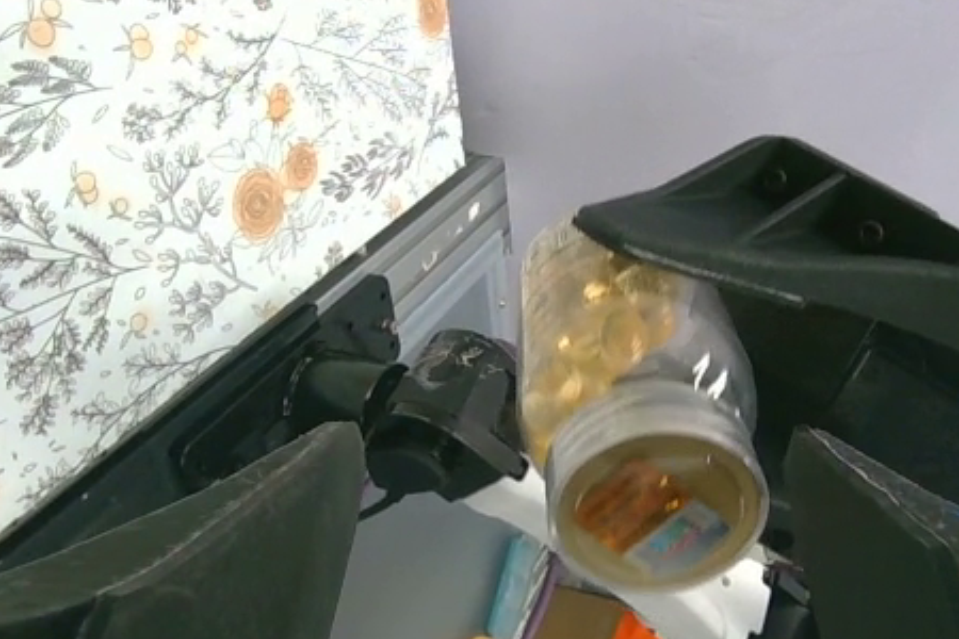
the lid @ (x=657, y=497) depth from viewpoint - 15 cm
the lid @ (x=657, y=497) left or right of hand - Right
